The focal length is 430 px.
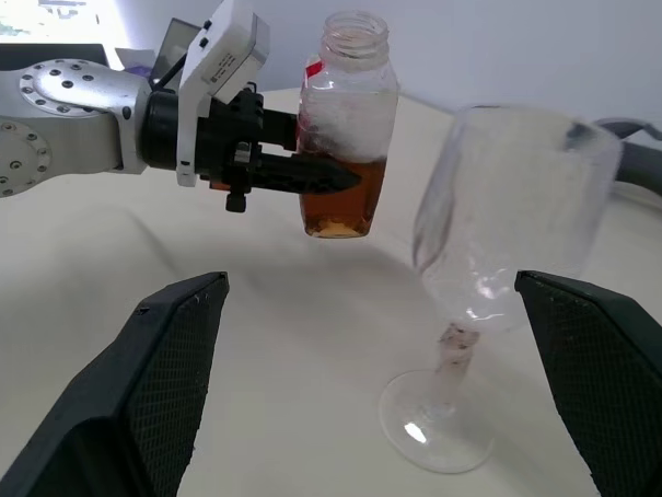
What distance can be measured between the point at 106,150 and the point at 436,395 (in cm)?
25.0

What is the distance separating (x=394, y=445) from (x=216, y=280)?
17.9 centimetres

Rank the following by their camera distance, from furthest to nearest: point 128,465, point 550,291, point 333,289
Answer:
1. point 333,289
2. point 550,291
3. point 128,465

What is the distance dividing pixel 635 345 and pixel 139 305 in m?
0.081

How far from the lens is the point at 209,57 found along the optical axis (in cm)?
22.5

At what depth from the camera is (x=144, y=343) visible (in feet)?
0.219

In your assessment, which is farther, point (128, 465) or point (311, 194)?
point (311, 194)

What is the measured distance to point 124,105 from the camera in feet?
0.828

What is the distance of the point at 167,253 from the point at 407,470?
0.804ft

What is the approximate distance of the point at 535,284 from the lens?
9.7cm

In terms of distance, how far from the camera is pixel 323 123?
0.881ft

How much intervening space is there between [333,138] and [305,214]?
0.067 m

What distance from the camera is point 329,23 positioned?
251 millimetres

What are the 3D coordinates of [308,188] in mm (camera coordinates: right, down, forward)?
(-15, -40, 286)

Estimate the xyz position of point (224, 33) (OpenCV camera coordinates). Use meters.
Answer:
(-0.054, -0.109, 0.216)

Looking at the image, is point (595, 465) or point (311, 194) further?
point (311, 194)

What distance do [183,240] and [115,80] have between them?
5.78 inches

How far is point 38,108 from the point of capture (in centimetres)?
23.6

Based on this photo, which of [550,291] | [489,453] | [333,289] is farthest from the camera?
[333,289]

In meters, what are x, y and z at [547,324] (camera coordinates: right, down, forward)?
(0.046, 0.016, 0.091)

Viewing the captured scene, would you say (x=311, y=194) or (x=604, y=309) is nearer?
(x=604, y=309)

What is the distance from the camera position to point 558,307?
8.6cm

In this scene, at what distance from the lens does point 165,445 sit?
68mm
